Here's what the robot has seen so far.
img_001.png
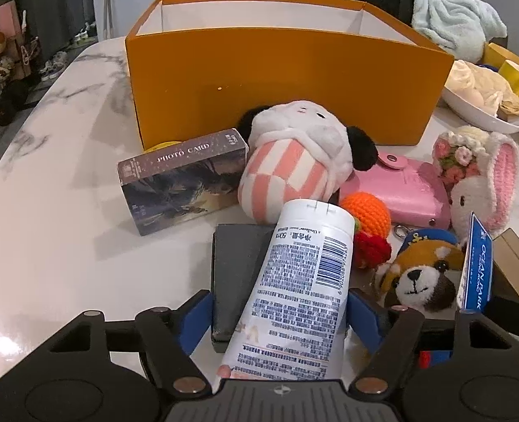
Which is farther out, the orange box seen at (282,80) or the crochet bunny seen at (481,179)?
I think the orange box.
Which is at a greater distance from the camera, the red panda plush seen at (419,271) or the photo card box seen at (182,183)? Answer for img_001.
Farther: the photo card box
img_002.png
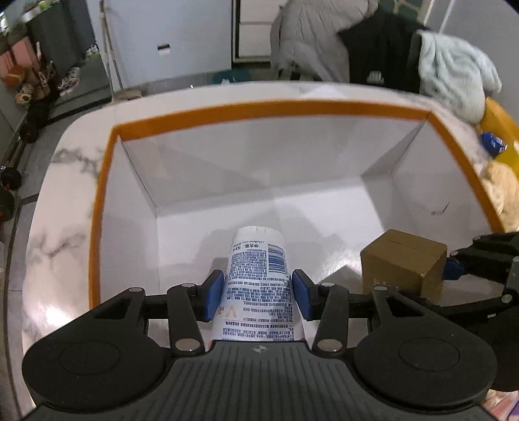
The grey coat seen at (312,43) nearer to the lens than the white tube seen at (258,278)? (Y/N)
N
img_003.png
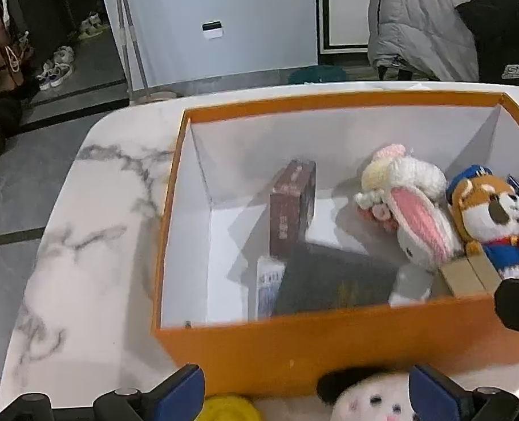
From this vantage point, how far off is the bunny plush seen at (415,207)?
Estimated at 30.3 cm.
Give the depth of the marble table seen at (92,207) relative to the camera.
Close to 42.8 cm.
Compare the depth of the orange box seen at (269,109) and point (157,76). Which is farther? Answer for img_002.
Point (157,76), by depth.
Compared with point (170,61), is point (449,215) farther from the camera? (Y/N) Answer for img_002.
N
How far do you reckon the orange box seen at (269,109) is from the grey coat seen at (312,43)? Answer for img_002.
That's roughly 70.5 cm.
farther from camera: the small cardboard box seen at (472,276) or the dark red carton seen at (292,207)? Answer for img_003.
I'd go with the dark red carton.
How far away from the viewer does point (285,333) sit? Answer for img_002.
It's about 10.8 cm away.
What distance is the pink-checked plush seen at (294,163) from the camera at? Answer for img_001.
Close to 17.7 cm.
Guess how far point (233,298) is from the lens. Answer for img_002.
11.9 cm.
